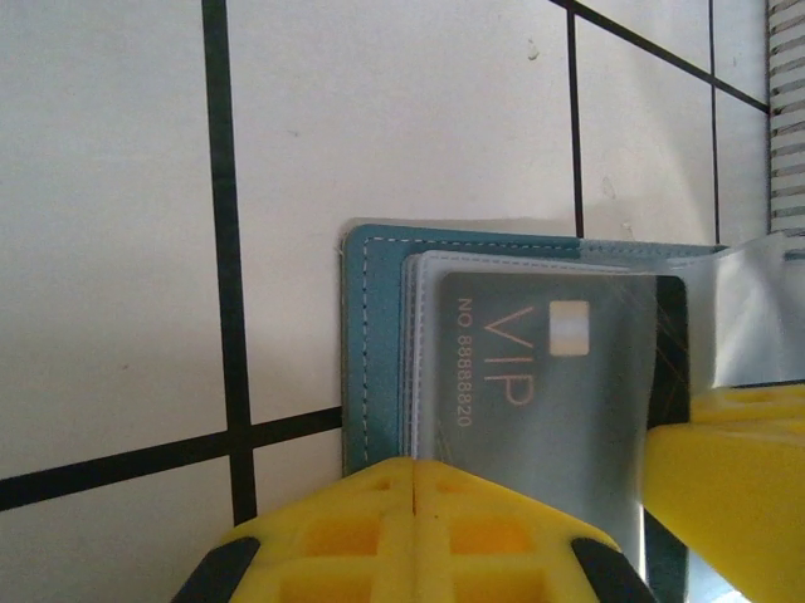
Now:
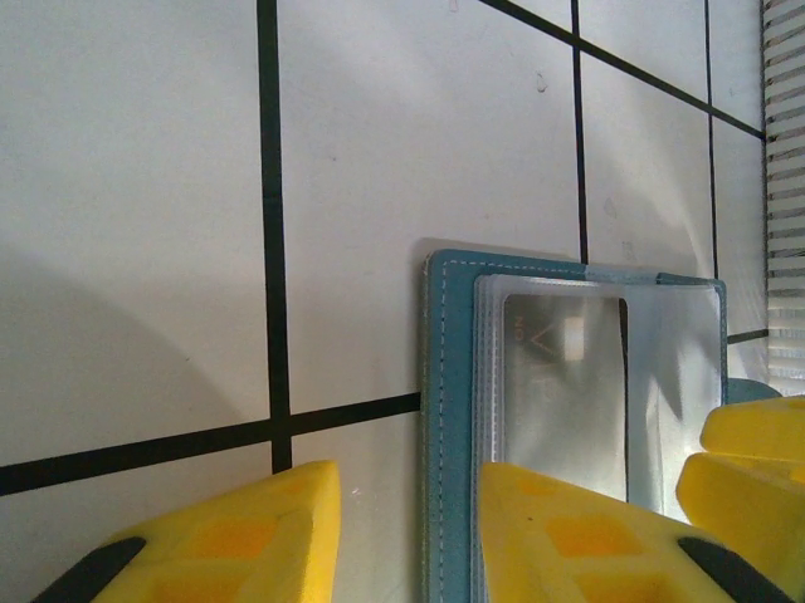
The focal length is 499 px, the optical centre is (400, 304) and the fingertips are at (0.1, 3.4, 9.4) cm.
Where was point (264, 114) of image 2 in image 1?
[212, 80]
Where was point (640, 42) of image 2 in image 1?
[640, 6]
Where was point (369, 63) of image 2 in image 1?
[334, 24]
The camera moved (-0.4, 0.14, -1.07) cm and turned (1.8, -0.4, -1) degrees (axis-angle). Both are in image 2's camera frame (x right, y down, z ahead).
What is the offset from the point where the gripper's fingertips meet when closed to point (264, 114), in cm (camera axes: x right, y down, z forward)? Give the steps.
In image 1: (212, 80)
Lens distortion: small
With the camera's turn undone = (212, 80) rotated by (-1.8, 0.4, 1) degrees = (222, 96)
Parallax in x = 222 - 264 = -42 px
Pixels from centre = 222 - 400 = -178 px
Depth = (focal length × move right - pixels from centre × move ahead) / parallax = (499 × (-0.4) - (-178) × (-1.07)) / (-42) = (-199.6 - 190.46) / (-42) = -390.06 / (-42) = 9.3 cm
Right of the camera = (x - centre x) × depth / focal length = (264 - 400) × 9.3 / 499 = -2.5 cm
Down from the camera = (y - centre y) × depth / focal length = (114 - 304) × 9.3 / 499 = -3.5 cm
From the fingertips = (right, down, depth) - fingertips = (-2.5, -3.5, 9.3) - (0.1, 3.4, 9.4) = (-2.6, -6.9, -0.1) cm
Would closing now pinch that exact spot? no
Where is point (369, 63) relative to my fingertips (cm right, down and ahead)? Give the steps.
In image 1: (334, 24)
Lens distortion: small
With the camera's turn undone = (334, 24) rotated by (-1.8, 0.4, 1) degrees = (343, 43)
Parallax in x = 343 - 369 = -26 px
Pixels from centre = 343 - 400 = -57 px
Depth = (focal length × move right - pixels from centre × move ahead) / parallax = (499 × (-0.4) - (-57) × (-1.07)) / (-26) = (-199.6 - 60.99) / (-26) = -260.59 / (-26) = 10.0 cm
Right of the camera = (x - centre x) × depth / focal length = (369 - 400) × 10.0 / 499 = -0.6 cm
Down from the camera = (y - centre y) × depth / focal length = (63 - 304) × 10.0 / 499 = -4.8 cm
From the fingertips = (right, down, depth) - fingertips = (-0.6, -4.8, 10.0) - (0.1, 3.4, 9.4) = (-0.7, -8.2, 0.6) cm
Would closing now pinch that exact spot? no
